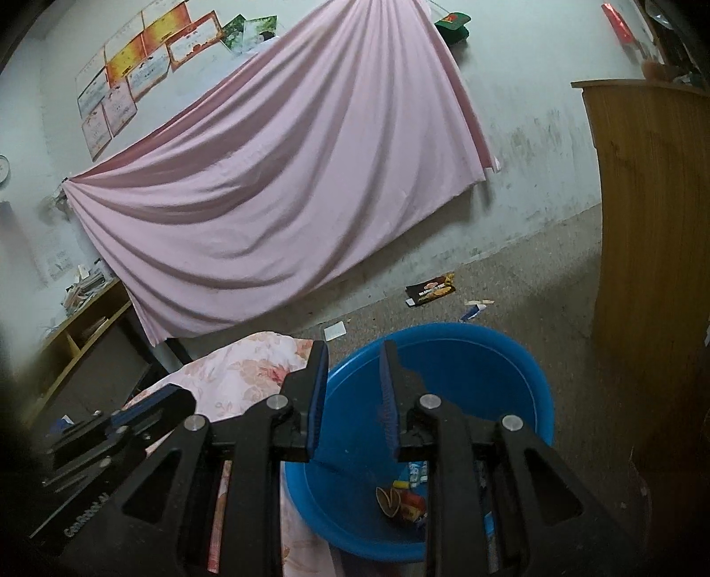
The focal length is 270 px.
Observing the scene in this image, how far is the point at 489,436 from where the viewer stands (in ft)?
0.213

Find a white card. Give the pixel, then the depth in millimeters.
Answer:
(335, 331), 1231 millimeters

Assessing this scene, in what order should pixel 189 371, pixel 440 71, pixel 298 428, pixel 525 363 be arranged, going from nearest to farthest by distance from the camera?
pixel 298 428 → pixel 525 363 → pixel 189 371 → pixel 440 71

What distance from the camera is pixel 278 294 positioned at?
1.120 m

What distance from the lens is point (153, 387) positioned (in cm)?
38.8

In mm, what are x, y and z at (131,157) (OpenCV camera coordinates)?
(-981, -561, 835)

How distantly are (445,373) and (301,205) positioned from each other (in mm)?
866

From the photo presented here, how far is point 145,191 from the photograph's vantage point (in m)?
0.924

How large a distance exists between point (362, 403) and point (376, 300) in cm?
96.3

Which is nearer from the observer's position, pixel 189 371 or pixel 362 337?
pixel 189 371

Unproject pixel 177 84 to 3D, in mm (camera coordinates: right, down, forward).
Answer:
(-760, -873, 779)

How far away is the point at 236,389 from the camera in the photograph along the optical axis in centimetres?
30.2

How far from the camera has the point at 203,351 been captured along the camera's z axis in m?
1.362

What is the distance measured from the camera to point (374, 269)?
122.0 centimetres

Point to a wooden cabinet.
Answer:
(656, 266)

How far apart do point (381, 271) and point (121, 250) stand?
1268 millimetres

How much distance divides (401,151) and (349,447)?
3.159ft

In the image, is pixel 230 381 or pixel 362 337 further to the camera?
pixel 362 337

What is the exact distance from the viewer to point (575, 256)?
91.3 centimetres
